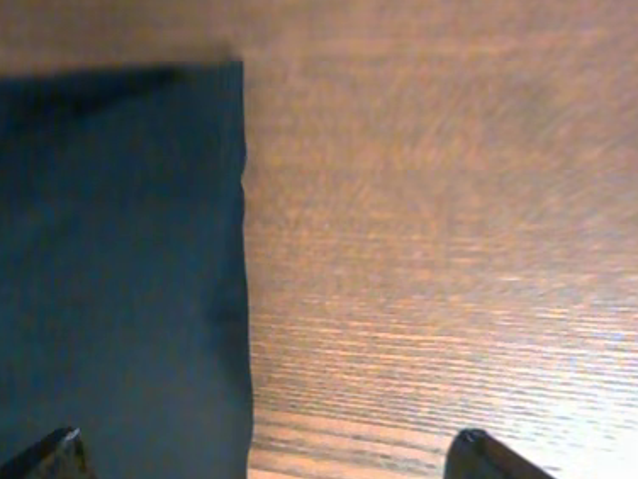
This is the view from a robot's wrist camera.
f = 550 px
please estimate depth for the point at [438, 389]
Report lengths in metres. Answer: ~0.222 metres
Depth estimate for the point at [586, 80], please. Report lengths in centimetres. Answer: ~20.9 centimetres
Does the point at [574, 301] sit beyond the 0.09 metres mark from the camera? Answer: Yes
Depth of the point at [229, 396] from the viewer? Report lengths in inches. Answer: ~8.8 inches
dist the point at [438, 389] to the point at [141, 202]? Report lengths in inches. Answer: ~5.5 inches
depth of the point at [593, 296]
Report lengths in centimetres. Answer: ~21.3 centimetres
